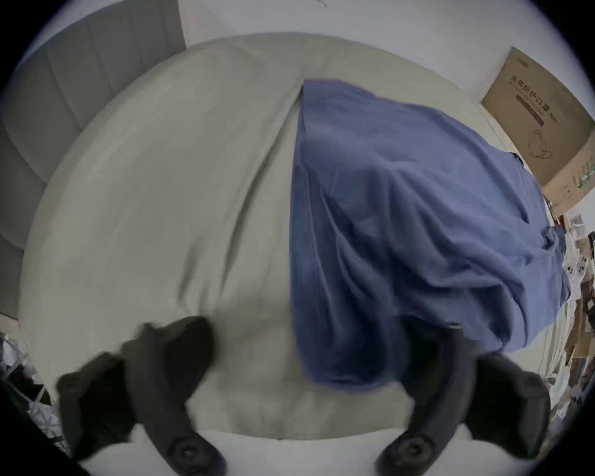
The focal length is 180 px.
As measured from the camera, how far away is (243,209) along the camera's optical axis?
11.3 centimetres

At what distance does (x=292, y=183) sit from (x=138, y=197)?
12.9 centimetres

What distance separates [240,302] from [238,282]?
11mm

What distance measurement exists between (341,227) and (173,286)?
0.130m

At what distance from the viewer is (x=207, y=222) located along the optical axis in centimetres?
10.8

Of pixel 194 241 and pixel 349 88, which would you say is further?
pixel 349 88

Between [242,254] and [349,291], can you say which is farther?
[349,291]

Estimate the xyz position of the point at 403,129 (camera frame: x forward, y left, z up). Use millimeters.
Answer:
(196, -144, 147)

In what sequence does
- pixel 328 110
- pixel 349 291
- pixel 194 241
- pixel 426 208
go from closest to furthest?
pixel 194 241 → pixel 349 291 → pixel 426 208 → pixel 328 110

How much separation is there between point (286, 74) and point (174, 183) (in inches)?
8.82

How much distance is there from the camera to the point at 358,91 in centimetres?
22.2

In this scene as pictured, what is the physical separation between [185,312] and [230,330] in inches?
1.11

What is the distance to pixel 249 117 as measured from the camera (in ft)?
0.489

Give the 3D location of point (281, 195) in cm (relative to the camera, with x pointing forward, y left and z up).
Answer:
(12.1, 1.0, 2.8)

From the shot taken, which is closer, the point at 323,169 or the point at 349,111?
the point at 323,169

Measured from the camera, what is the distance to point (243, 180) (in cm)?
12.0

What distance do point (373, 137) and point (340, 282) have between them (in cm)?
16.7

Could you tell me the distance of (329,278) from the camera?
13.5 cm

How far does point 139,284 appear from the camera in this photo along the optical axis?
0.295ft

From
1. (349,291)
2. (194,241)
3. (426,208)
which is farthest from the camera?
(426,208)

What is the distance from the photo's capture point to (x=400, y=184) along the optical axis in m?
0.154

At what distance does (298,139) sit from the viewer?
14.1 cm

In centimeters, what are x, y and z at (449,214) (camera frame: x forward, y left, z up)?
(15.2, -16.1, 2.5)
